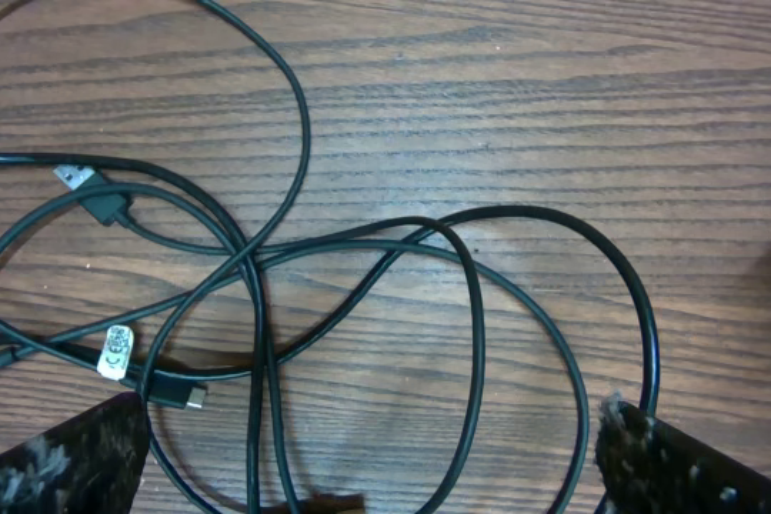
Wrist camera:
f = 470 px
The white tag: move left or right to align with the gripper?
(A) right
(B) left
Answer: (A) right
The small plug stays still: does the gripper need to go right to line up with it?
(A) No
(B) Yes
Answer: (A) No
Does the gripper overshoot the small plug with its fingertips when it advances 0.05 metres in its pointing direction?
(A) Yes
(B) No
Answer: (B) No
